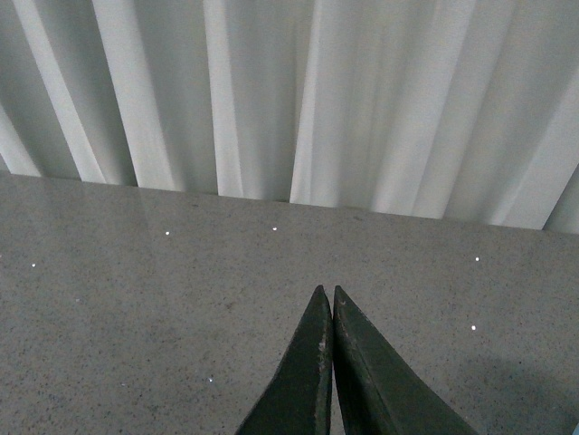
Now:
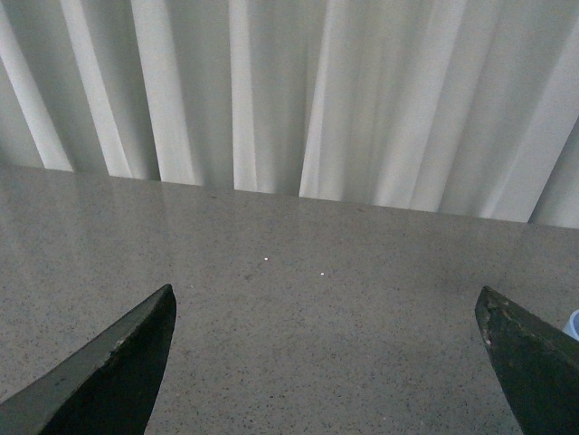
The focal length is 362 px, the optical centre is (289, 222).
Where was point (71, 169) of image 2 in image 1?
[38, 175]
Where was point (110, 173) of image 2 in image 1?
[82, 178]
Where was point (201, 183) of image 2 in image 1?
[181, 189]
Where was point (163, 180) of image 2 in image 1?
[140, 186]
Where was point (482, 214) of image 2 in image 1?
[492, 220]
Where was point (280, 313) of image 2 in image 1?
[264, 352]
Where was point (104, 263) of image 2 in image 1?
[66, 291]
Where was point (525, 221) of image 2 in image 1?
[539, 228]
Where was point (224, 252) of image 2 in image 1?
[204, 274]
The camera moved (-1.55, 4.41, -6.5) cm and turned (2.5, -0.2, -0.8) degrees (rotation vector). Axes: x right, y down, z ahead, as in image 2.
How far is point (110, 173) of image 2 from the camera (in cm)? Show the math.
Match in image 1: (82, 178)
Lens distortion: small
Without the rotation = (82, 178) rotated by (-2.5, 0.2, 0.8) degrees = (85, 191)
Shift in x = 85 - 110 = -25 px
Pixels from centre = 85 - 289 = -204 px
Depth = (focal length * move right - pixels from centre * move ahead) / shift = (362 * (-1.55) - (-204) * (-6.5)) / (-25) = (-561.1 - 1326) / (-25) = -1887.1 / (-25) = 75.5 cm
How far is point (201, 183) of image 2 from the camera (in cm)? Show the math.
Match in image 1: (181, 189)
Lens distortion: small
Without the rotation = (181, 189) rotated by (-2.5, 0.2, 0.8) degrees = (183, 203)
Shift in y = 203 - 183 = 20 px
Pixels from centre = 203 - 222 = -19 px
Depth = (focal length * move down - pixels from centre * move ahead) / shift = (362 * 4.41 - (-19) * (-6.5)) / 20 = (1596.42 - 123.5) / 20 = 1472.92 / 20 = 73.6 cm
